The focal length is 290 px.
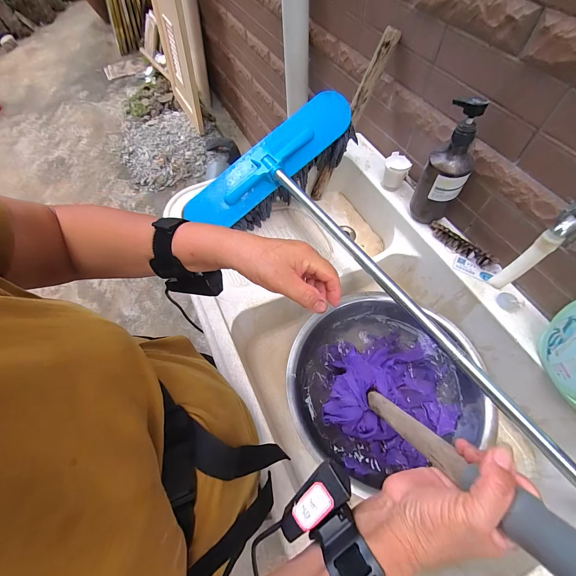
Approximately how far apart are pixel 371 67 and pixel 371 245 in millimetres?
410

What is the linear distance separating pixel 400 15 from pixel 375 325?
66.1 cm

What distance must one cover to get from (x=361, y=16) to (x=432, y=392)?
872 mm

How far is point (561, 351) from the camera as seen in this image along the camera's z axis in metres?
0.48

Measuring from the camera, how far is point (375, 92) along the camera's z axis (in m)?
0.72

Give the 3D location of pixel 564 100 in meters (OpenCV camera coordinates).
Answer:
(0.390, -0.265, 0.419)

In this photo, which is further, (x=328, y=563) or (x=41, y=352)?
(x=328, y=563)

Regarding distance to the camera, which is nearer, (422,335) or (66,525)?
(66,525)

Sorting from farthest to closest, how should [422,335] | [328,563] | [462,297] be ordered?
[422,335]
[462,297]
[328,563]

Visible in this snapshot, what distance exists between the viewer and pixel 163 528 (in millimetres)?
190

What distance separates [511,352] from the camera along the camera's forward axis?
58.1cm

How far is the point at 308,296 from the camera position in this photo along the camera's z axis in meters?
0.30

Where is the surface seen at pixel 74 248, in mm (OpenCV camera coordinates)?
(-224, -42, 304)

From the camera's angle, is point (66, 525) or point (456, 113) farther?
point (456, 113)

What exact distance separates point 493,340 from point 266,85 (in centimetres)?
139.7

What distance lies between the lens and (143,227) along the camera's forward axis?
304 millimetres

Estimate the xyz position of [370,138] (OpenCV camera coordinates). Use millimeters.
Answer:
(231, -418, 823)

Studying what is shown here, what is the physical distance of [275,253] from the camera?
0.981 ft

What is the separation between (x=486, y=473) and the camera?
218 mm

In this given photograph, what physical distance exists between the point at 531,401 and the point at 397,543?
1.757 ft

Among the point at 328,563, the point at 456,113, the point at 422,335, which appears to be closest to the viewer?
the point at 328,563

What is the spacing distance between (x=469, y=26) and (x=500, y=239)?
0.38 m

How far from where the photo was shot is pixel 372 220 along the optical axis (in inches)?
33.86
